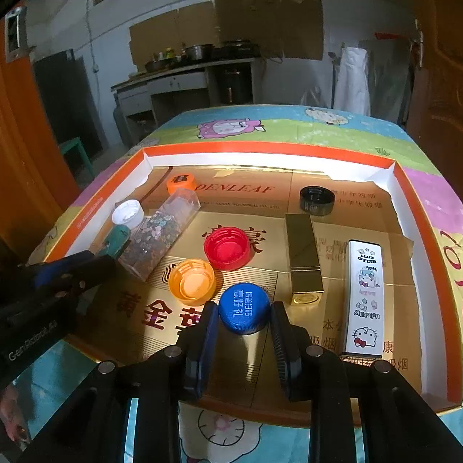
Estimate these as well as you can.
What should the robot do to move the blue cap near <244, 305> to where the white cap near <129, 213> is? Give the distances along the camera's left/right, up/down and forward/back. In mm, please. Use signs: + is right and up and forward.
[-105, 64, 63]
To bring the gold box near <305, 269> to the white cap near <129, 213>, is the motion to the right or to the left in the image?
left
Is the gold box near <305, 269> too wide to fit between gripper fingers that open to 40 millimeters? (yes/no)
no
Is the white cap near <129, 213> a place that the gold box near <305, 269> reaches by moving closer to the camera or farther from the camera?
farther
